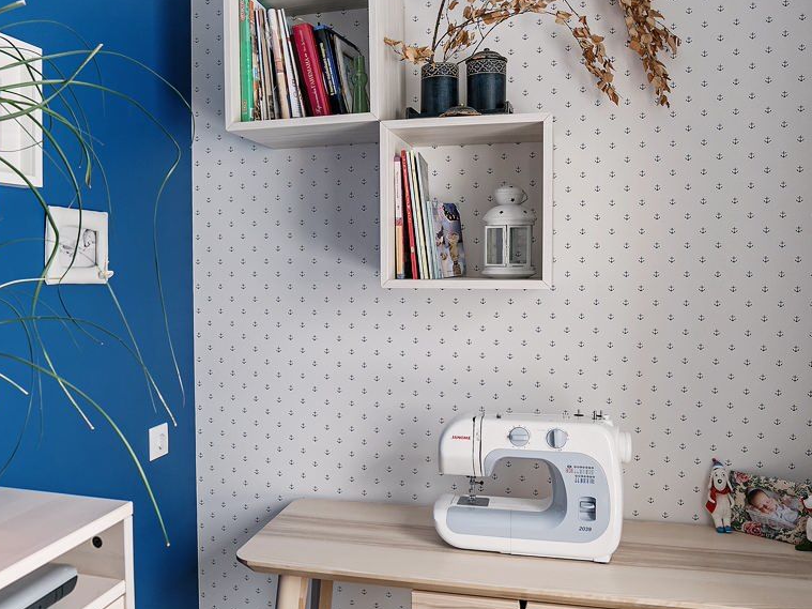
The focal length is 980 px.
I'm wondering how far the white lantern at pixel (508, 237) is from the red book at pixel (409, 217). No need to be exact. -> 0.2 m.
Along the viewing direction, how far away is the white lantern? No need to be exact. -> 2.1 m.
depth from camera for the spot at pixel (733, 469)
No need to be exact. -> 2.1 m.
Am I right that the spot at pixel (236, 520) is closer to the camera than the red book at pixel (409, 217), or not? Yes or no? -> No.
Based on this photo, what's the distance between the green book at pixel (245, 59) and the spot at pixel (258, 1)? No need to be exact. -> 0.2 m.
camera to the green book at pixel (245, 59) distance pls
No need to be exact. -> 2.1 m.
